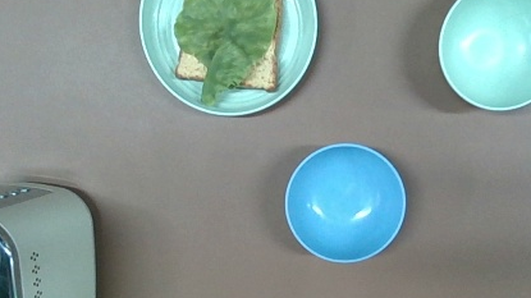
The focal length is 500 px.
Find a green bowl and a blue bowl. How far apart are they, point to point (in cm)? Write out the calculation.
Green bowl: at (503, 36), depth ≈ 55.4 cm
Blue bowl: at (347, 189), depth ≈ 60.0 cm
Difference across the image ≈ 24.2 cm
Depth difference = 60.0 - 55.4 = 4.6 cm
Distance = √(difference across the image² + depth difference²) = √(24.2² + 4.6²) = 24.6 cm
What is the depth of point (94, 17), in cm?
57.5
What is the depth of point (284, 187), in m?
0.611
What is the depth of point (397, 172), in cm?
60.4
